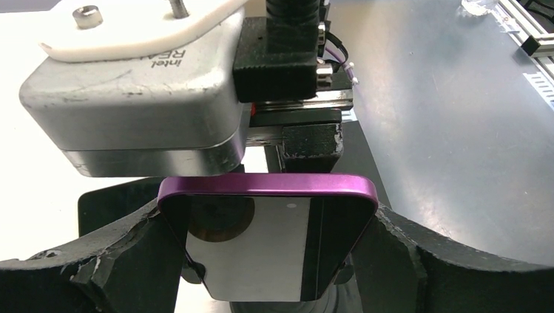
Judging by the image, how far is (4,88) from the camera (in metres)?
0.480

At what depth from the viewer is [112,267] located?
0.074 metres

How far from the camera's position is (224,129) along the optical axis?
7.0 cm

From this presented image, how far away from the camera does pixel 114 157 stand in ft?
0.252

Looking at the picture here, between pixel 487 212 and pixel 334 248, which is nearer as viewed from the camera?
pixel 334 248

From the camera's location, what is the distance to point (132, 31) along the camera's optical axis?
2.71 inches

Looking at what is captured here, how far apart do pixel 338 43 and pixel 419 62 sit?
0.581 feet

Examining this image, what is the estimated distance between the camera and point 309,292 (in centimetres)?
16.0

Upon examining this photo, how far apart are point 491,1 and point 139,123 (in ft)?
2.639

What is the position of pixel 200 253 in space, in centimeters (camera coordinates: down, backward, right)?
(4.1, -13.3, -3.2)

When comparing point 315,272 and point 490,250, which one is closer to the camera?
point 315,272

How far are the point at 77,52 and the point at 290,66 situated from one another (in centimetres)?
4.6

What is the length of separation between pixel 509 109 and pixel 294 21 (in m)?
0.598

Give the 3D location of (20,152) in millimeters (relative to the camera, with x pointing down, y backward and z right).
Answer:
(-6, -422, -347)

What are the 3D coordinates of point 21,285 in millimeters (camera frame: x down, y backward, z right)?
(20, -48, -39)

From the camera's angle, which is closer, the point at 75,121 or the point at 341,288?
the point at 75,121

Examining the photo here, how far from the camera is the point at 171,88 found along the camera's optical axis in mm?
62

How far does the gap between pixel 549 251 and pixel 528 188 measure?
0.089m

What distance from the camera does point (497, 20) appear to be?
66.7 cm

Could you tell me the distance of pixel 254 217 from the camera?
115 millimetres

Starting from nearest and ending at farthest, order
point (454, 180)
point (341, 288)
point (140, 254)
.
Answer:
1. point (140, 254)
2. point (341, 288)
3. point (454, 180)

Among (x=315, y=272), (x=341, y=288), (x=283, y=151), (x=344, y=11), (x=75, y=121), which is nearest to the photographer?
(x=75, y=121)

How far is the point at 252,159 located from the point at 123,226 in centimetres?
35.0
